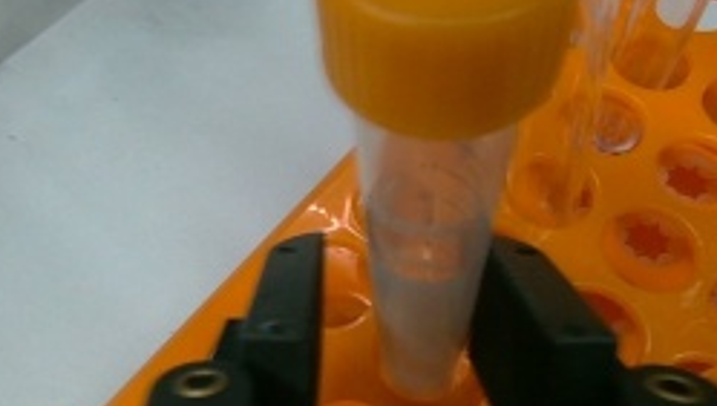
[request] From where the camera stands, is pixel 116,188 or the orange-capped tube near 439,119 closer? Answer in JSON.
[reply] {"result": "orange-capped tube near 439,119"}
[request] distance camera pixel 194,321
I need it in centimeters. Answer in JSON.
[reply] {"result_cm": 10.2}
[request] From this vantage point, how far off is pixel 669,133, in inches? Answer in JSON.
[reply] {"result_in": 5.4}
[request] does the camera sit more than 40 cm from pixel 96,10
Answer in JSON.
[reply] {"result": false}
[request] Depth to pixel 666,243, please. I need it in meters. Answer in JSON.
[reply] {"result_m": 0.126}
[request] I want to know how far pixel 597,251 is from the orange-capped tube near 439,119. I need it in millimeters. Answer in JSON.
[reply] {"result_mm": 91}
